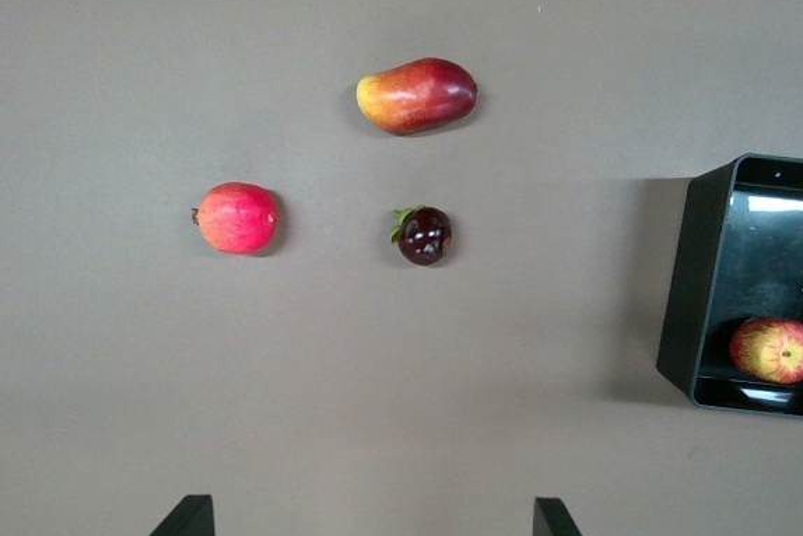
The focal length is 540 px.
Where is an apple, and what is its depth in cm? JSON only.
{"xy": [777, 349], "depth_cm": 54.7}
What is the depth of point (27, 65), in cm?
58.9
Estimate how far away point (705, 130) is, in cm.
58.3
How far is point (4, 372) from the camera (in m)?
0.65
